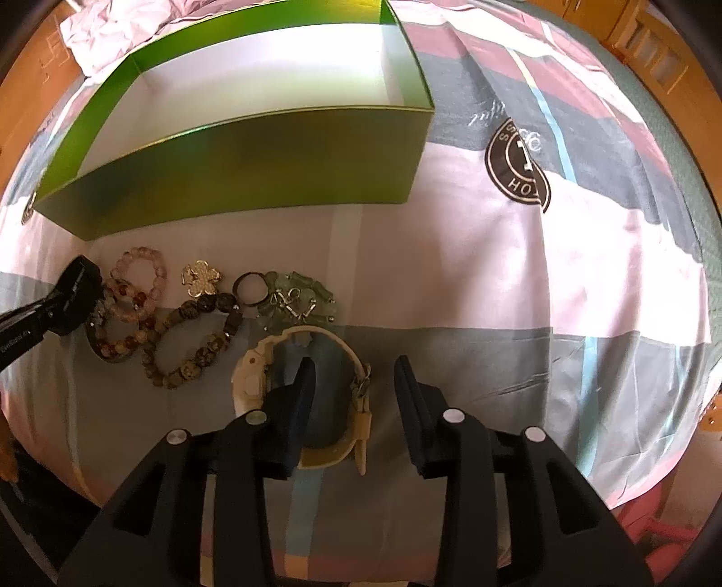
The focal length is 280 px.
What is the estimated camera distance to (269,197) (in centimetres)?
14.5

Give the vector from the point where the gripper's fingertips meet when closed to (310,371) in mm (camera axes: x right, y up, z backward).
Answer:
(-20, 5, 21)

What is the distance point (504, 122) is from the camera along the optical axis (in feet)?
0.52

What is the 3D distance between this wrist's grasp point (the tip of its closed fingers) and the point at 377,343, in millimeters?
18

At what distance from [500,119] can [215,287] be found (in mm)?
231

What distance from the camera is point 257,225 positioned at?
0.504 feet

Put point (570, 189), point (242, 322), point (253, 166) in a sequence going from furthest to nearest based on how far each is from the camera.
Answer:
point (570, 189)
point (242, 322)
point (253, 166)

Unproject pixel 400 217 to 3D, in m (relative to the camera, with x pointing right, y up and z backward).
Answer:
(0.025, 0.045, -0.156)

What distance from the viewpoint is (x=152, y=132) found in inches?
6.97

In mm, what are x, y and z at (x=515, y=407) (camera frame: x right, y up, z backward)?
(88, -62, -126)

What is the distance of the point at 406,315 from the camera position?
143 millimetres

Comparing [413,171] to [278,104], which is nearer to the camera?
[413,171]

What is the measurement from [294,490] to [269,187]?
0.16 m

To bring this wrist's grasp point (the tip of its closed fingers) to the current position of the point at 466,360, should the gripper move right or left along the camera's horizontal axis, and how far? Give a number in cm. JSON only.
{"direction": "right", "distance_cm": 5.7}

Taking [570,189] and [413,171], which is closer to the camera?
[413,171]

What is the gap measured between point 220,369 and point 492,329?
0.492 ft

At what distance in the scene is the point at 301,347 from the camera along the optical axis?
5.45 inches

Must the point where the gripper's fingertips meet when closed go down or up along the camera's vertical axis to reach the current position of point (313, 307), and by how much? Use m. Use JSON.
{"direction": "up", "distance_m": 0.030}

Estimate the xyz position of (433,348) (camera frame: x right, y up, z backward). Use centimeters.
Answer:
(4.0, -2.8, -13.9)

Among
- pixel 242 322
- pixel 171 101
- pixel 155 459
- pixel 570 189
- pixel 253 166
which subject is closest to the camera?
pixel 155 459

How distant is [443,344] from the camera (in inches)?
5.47

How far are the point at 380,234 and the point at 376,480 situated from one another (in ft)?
0.44

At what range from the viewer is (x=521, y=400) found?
4.95 inches

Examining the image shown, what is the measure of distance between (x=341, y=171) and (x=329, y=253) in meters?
0.04

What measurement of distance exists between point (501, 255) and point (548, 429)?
114 mm

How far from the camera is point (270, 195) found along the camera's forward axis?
0.14 meters

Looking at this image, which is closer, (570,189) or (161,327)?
(161,327)
